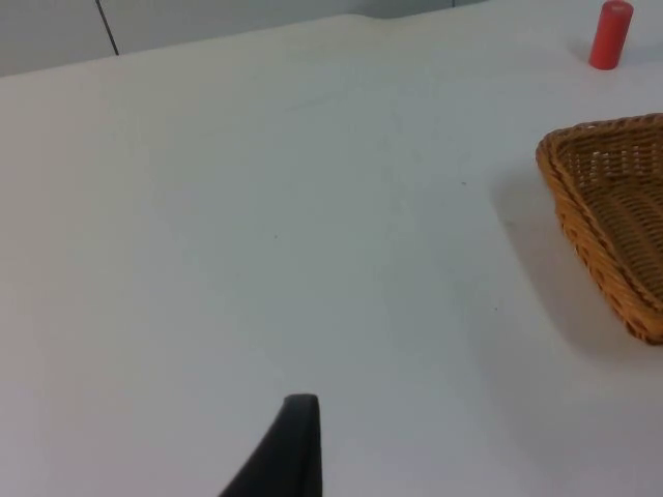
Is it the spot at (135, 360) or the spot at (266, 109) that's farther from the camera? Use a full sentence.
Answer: When the spot at (135, 360) and the spot at (266, 109) are compared by camera distance, the farther is the spot at (266, 109).
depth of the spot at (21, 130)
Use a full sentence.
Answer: The image puts the spot at (21, 130) at a depth of 665 millimetres.
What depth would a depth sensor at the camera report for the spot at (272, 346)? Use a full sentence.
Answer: Relative to the camera, the spot at (272, 346) sits at a depth of 472 millimetres.
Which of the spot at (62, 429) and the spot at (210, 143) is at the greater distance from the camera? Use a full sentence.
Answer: Between the spot at (62, 429) and the spot at (210, 143), the one lying at greater depth is the spot at (210, 143).
